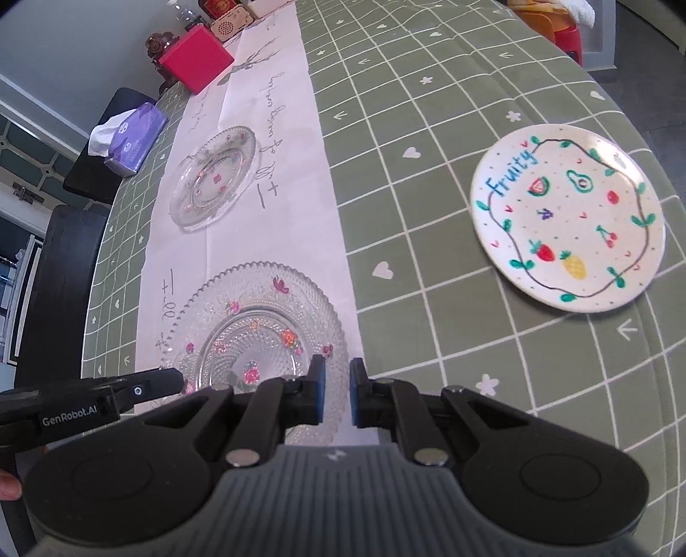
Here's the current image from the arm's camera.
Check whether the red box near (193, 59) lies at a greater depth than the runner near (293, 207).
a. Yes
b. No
a. Yes
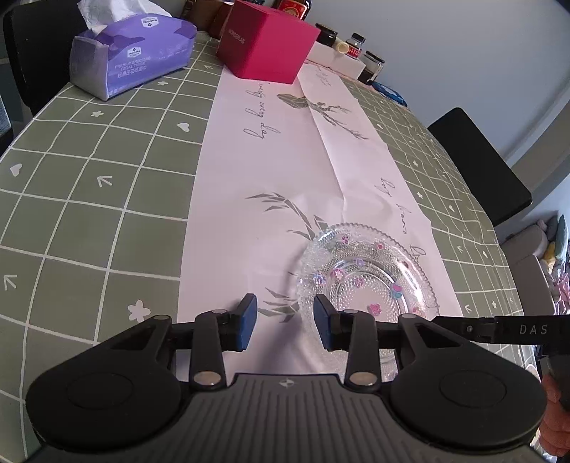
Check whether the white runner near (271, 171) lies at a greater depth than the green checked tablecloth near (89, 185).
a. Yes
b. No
a. Yes
